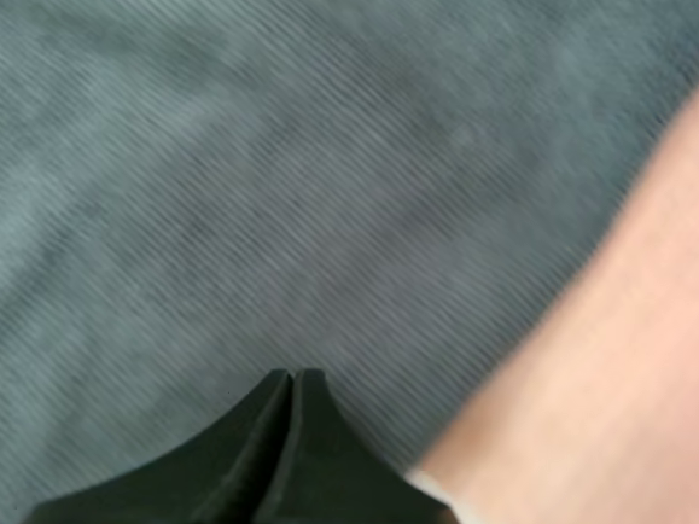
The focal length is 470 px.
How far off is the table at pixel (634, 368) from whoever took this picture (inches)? 5.2
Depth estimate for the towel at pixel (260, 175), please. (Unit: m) 0.128
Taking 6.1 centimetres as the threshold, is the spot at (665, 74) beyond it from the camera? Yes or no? Yes
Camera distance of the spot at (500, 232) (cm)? 12.6
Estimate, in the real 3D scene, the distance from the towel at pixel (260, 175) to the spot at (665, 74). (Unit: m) 0.119
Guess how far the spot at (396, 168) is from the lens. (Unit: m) 0.127
